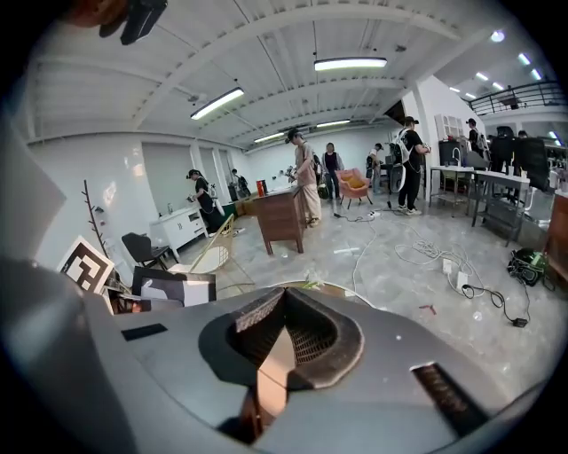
**Can you measure the point at (211, 284) to the person at (306, 181), in meters? Tell me briefly.**
Just about 2.00 meters.

**Compute the depth of the brown cabinet at (281, 220) in camera coordinates. In meters, please. Tell me briefly.**
I'd estimate 1.47 meters.

**Estimate, in the real 3D scene, the distance from the brown cabinet at (281, 220) to the pink armchair at (352, 183). In meters, please. Tell me briefly.**
It comes to 2.14 meters.

**Looking at this photo, what's the depth of the grey floor at (390, 274), in meters? Tell me briefly.**
About 0.91 meters.

**How much distance separates the camera from the pink armchair at (352, 183), in meters? Tell me briefly.**
Roughly 2.73 meters.

**How far is the person at (306, 181) from where the picture was taken, in meters? Tell me briefly.**
Looks like 2.02 meters.

**closest to cam between the point at (223, 289) and the point at (211, 284)? Tell me briefly.**
The point at (211, 284) is closer.

**how far away is the grey floor at (390, 274) from the point at (237, 179)
In meters, please. Tell me briefly.**
I get 5.33 meters.

